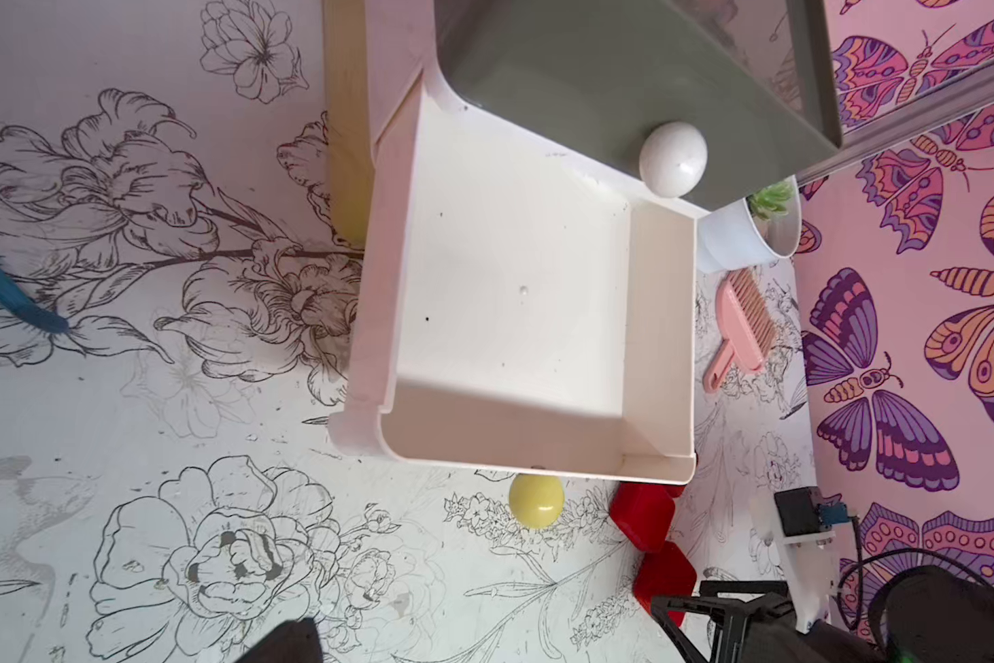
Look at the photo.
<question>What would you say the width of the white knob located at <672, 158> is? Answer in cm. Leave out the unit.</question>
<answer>2.7</answer>
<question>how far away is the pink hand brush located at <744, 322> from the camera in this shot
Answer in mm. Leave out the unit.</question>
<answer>579</answer>
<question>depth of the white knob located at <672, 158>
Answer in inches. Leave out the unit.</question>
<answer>7.4</answer>
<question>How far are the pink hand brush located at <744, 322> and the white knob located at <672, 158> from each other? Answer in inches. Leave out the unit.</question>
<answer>17.4</answer>
